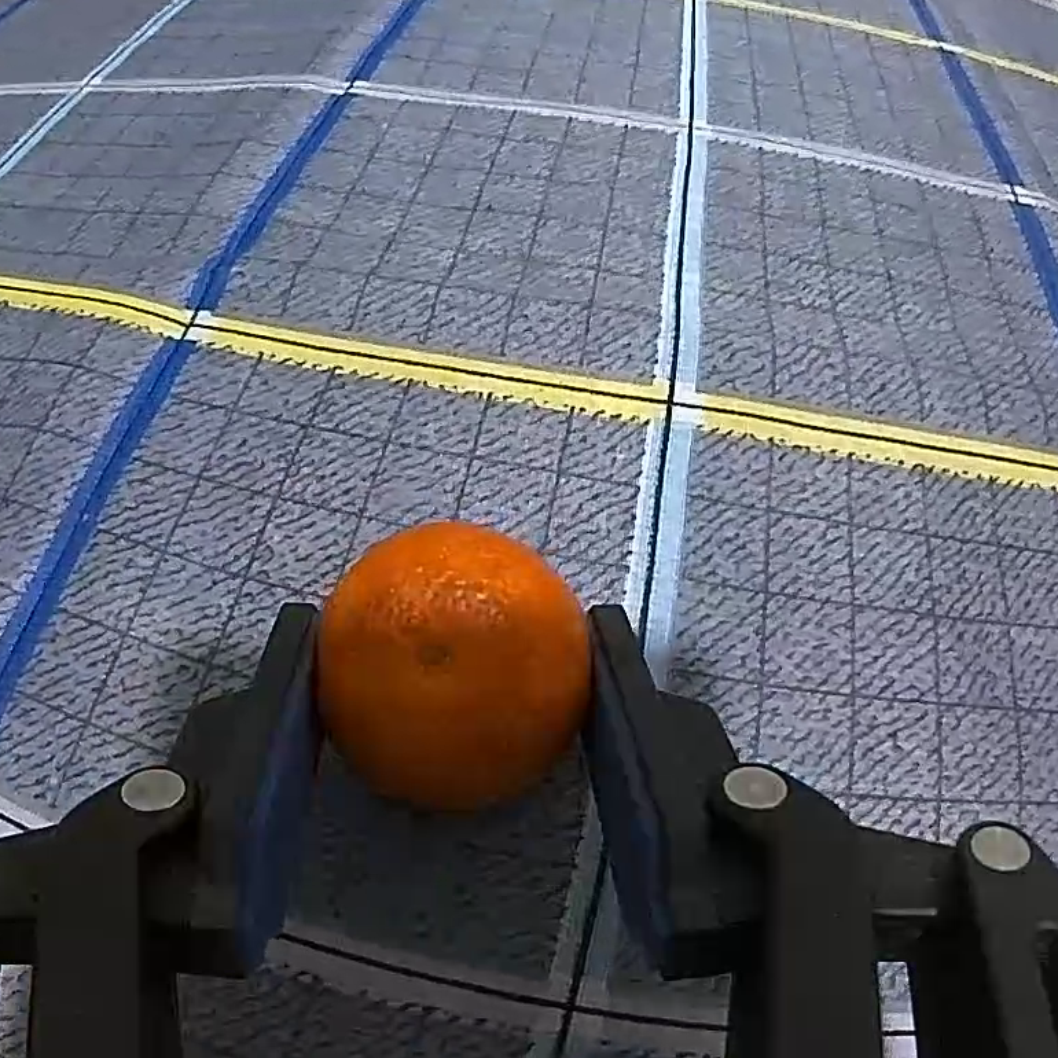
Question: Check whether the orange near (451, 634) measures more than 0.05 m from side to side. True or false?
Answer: false

